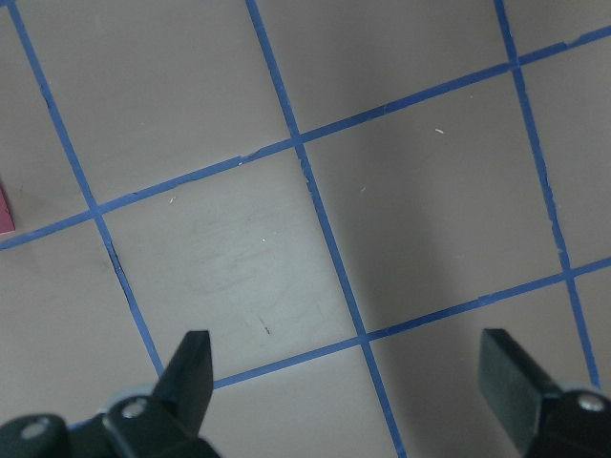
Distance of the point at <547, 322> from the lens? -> 20.0 inches from the camera.
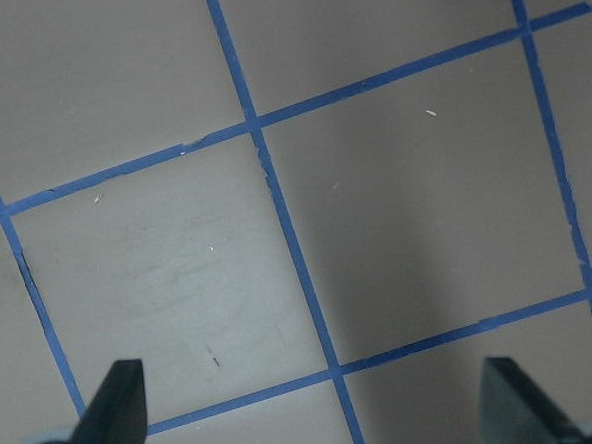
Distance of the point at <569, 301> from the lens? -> 20.1 inches from the camera.
